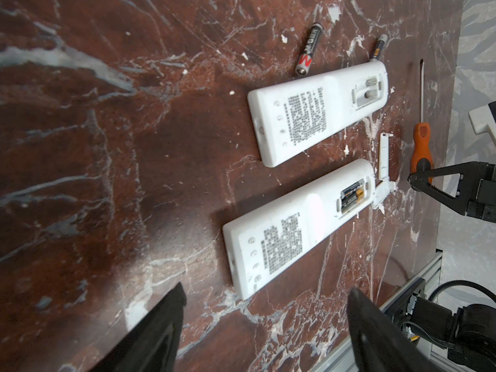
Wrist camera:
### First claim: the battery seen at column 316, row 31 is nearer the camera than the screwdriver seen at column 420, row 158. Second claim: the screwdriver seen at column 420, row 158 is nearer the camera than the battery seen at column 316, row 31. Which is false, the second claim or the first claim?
The second claim.

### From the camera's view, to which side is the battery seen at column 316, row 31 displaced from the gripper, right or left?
Right.

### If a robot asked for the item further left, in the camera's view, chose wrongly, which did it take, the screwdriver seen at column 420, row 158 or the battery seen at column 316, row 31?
The screwdriver.

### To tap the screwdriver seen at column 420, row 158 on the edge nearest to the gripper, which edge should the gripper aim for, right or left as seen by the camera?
Left.

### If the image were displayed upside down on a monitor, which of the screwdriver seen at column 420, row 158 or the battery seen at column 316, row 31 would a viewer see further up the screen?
The screwdriver.

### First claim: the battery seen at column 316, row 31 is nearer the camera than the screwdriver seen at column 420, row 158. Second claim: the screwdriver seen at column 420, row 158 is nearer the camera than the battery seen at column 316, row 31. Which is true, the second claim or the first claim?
The first claim.

